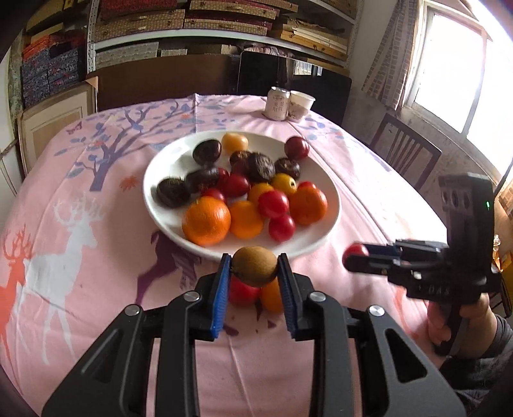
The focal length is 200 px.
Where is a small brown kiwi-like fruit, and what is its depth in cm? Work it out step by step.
Position in the image: (253, 264)
Opposite edges: (254, 246), (254, 286)
Size in pixels = 286 - 246 = 40 px
True size: about 2.4 cm
Depth = focal length * true size / size in pixels = 200 * 2.4 / 40 = 12.0 cm
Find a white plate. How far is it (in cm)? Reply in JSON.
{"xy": [173, 161], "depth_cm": 26.0}
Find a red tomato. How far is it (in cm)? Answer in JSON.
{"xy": [296, 147], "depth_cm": 28.9}
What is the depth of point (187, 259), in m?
0.19
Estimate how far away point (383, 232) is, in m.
0.26
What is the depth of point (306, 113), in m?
0.51
